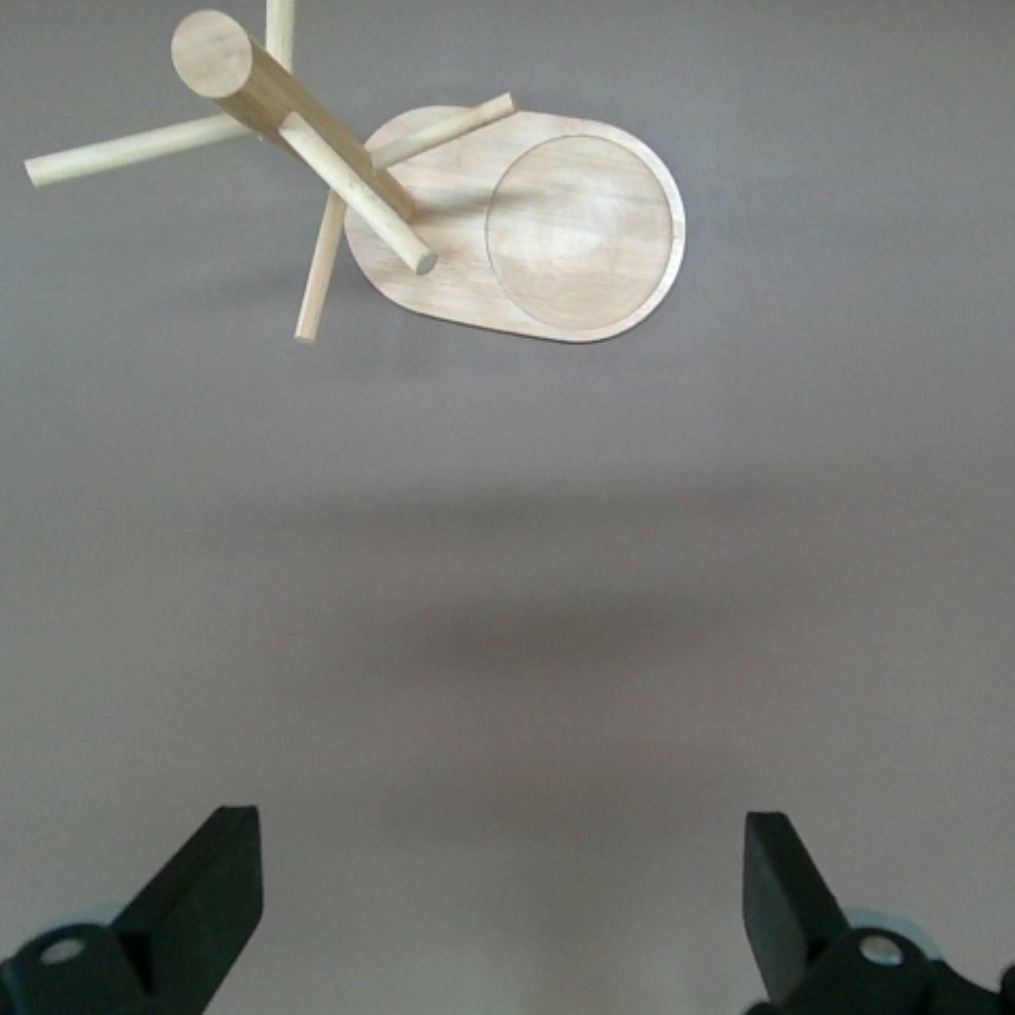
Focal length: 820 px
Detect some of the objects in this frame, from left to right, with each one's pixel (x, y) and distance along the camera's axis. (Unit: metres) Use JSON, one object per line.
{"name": "wooden mug tree", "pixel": [493, 214], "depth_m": 0.513}
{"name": "wooden tray", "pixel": [538, 225], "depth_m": 0.513}

